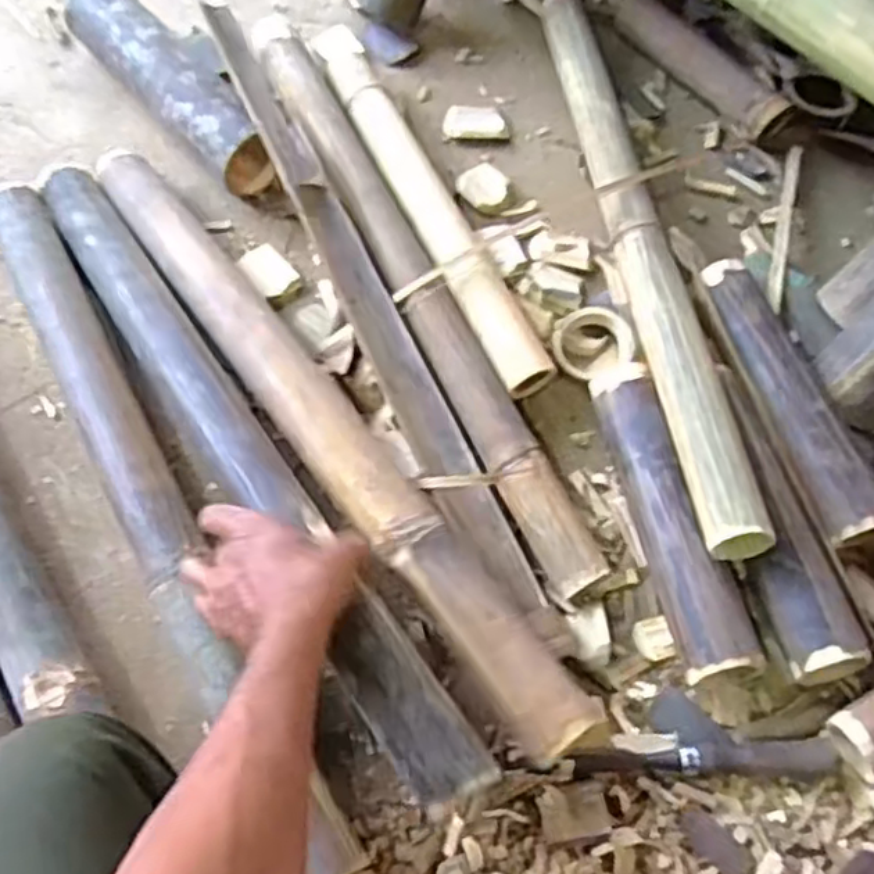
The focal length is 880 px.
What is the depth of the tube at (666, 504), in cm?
70.8
